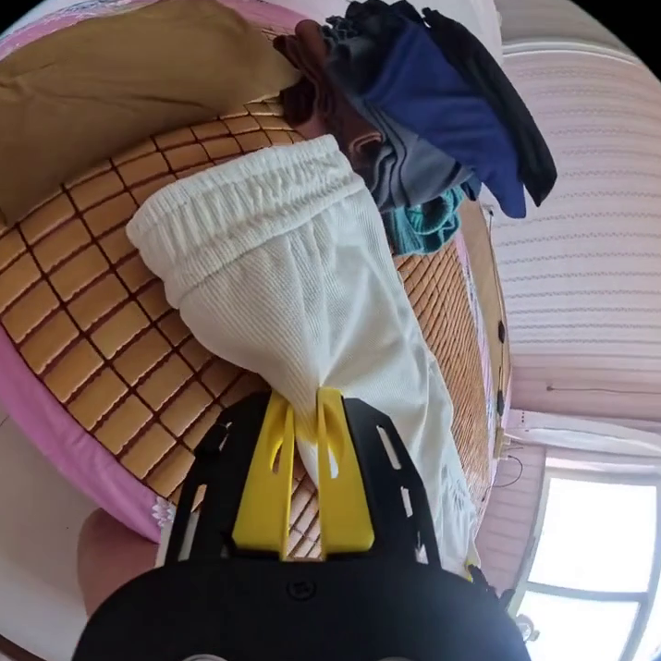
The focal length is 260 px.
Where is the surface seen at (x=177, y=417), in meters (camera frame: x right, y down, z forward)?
(-0.114, 0.061, 0.165)

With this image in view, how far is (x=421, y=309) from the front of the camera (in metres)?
0.504

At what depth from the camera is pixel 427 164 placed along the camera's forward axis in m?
0.313

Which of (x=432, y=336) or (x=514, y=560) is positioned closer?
(x=432, y=336)

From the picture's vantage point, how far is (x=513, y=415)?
7.113 ft

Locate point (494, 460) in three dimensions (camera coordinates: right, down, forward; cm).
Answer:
(109.0, 78.4, 135.5)

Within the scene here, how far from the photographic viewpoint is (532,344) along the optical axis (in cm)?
194.1

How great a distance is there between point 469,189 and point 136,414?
56.1cm

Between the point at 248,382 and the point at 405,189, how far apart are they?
327 mm

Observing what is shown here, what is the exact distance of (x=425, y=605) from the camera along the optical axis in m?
0.032

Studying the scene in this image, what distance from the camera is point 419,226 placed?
0.460 metres

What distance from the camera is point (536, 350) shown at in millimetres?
1940

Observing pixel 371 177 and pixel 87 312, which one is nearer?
pixel 87 312

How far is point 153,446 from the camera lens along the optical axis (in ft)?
0.482

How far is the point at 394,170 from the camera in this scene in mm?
306

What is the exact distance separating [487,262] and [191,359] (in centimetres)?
164.7

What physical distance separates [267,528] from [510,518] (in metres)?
2.583

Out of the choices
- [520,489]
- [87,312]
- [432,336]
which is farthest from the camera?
[520,489]

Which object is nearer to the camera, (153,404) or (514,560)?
(153,404)

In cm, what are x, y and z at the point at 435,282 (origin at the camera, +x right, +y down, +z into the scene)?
(24.7, -11.9, 59.2)

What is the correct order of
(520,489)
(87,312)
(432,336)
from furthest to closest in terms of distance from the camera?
(520,489) > (432,336) > (87,312)

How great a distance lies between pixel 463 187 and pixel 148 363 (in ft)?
1.755

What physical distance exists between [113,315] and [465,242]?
1129 mm
